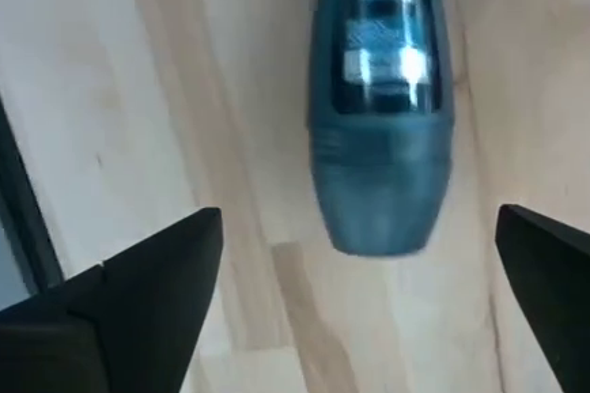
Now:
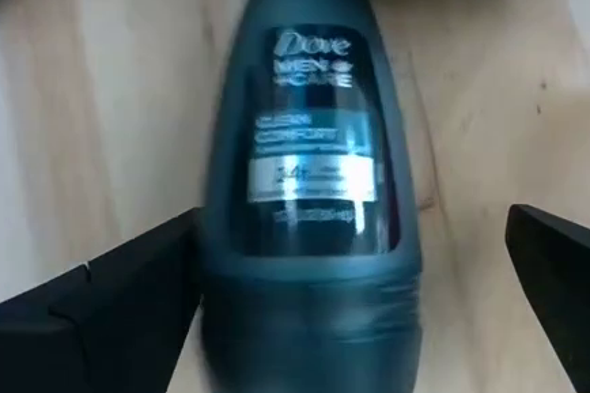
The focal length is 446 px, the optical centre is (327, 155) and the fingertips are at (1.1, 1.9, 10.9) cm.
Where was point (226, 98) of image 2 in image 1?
[321, 4]
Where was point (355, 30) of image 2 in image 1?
out of view
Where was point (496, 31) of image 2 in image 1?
out of view
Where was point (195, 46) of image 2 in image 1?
out of view
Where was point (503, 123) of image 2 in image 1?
[521, 24]
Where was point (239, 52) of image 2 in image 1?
out of view
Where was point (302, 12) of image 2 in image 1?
out of view
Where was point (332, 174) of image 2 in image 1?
[396, 61]
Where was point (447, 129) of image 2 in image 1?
[478, 28]
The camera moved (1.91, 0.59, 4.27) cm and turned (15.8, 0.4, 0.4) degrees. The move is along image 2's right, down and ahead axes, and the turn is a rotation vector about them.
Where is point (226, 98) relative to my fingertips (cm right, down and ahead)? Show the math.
Same point in image 1: (321, 4)
Lens distortion: small
Corrected for the turn = (321, 4) rotated by (-15.8, -0.4, -0.4) degrees = (318, 132)
Disparity in x = 318 - 226 = 92 px
Pixels from centre = 318 - 327 = -9 px
Depth = (focal length * move right - pixels from centre * move ahead) / disparity = (446 * 1.91 - (-9) * 4.27) / 92 = (851.86 - (-38.43)) / 92 = 890.29 / 92 = 9.7 cm
Right of the camera = (x - centre x) * depth / focal length = (226 - 327) * 9.7 / 446 = -2.2 cm
Down from the camera = (y - centre y) * depth / focal length = (98 - 155) * 9.7 / 446 = -1.2 cm
Offset = (right, down, depth) - fingertips = (-2.2, -1.2, 9.7) - (1.1, 1.9, 10.9) = (-3.3, -3.1, -1.2) cm
Between the fingers? no
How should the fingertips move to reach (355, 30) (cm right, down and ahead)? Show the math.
Same point in image 1: out of view, so can't triangulate
Depth: about 9.2 cm
Right of the camera = (x - centre x) * depth / focal length = (355 - 327) * 9.2 / 446 = 0.6 cm
Down from the camera = (y - centre y) * depth / focal length = (30 - 155) * 9.2 / 446 = -2.6 cm
Offset = (right, down, depth) - fingertips = (0.6, -2.6, 9.2) - (1.1, 1.9, 10.9) = (-0.5, -4.5, -1.7) cm
Between the fingers? no
